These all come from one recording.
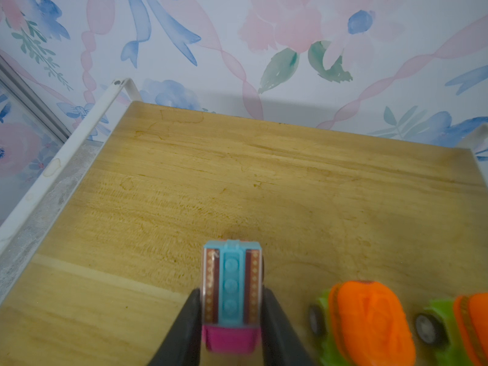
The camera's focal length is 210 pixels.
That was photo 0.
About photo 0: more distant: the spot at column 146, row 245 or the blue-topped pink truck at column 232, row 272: spot at column 146, row 245
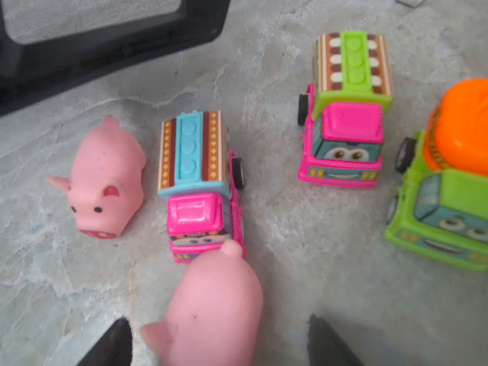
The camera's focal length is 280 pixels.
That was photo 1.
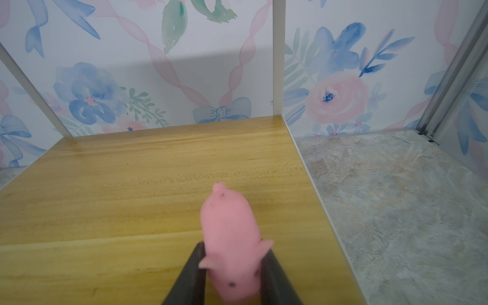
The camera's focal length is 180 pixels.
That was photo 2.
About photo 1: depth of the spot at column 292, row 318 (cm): 10.6
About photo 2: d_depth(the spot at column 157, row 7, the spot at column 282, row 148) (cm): 13.6
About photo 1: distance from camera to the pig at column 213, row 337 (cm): 8.4
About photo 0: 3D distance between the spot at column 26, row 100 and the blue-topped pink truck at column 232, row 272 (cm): 72.6
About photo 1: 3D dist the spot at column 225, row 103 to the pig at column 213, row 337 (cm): 10.3
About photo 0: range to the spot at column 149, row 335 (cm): 10.5
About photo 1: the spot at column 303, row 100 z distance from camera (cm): 12.6
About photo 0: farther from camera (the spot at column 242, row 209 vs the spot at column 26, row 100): spot at column 26, row 100
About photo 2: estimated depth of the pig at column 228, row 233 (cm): 8.4
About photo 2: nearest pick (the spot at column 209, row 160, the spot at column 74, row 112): spot at column 209, row 160
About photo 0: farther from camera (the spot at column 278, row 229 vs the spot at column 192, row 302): spot at column 278, row 229
